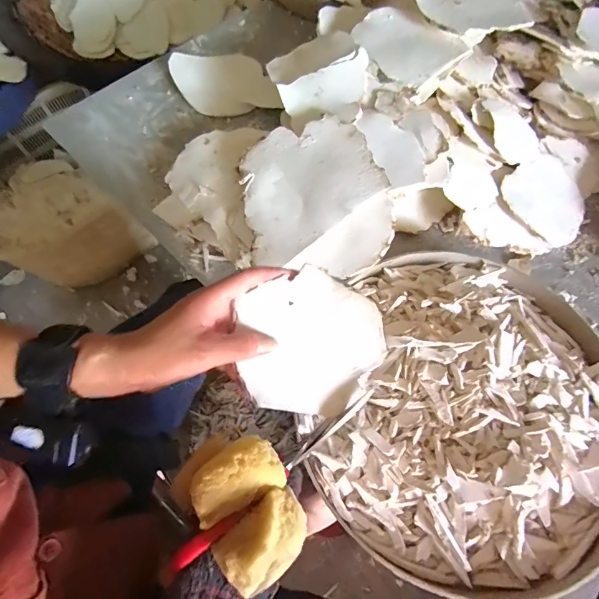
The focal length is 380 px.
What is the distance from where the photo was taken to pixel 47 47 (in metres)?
1.010

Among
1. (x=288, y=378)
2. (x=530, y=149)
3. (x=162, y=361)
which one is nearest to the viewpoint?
(x=162, y=361)

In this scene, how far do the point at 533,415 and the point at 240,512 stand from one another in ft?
0.865

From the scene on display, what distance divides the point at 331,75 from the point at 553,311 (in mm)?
371

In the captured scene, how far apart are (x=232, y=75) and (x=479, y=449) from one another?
0.581 metres

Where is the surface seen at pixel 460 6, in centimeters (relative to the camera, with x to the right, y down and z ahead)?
(21.6, -39.4, 51.4)

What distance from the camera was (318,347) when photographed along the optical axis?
31.1cm

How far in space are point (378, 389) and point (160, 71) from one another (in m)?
0.554

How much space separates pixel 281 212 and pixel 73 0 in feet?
3.714

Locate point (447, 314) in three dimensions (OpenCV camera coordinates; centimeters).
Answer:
(14.7, 1.5, 38.3)

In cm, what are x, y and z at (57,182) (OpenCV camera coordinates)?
(-67.5, -32.4, 105.5)

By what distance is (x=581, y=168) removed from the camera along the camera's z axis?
0.492 m

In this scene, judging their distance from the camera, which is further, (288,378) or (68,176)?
(68,176)

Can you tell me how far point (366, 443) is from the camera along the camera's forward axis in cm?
34.4

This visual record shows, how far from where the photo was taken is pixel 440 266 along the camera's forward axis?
0.430 m

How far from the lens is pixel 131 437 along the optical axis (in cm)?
39.6

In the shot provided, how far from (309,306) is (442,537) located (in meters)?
0.217

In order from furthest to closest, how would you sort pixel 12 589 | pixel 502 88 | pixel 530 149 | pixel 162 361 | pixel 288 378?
pixel 502 88, pixel 530 149, pixel 288 378, pixel 162 361, pixel 12 589

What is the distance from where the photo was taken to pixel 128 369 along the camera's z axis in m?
0.268

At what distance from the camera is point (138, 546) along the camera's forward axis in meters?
0.317

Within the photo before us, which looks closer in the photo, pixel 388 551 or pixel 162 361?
pixel 162 361

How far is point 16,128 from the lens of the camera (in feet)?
3.214

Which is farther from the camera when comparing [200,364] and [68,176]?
[68,176]
